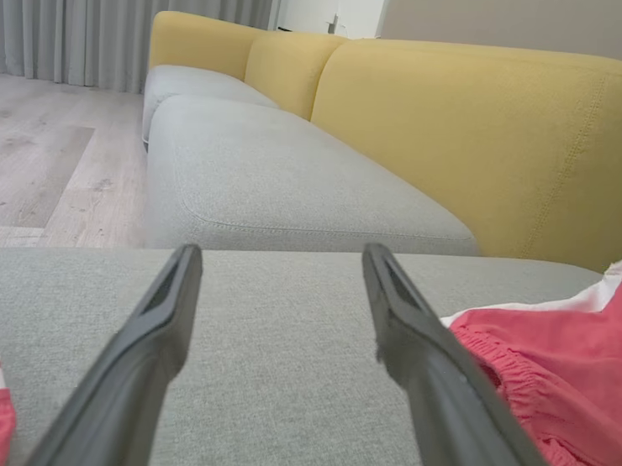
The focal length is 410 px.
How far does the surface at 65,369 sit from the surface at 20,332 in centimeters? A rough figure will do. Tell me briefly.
About 5 centimetres.

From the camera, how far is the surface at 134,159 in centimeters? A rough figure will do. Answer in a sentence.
It's about 172 centimetres away.

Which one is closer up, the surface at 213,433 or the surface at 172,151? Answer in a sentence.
The surface at 213,433 is nearer the lens.

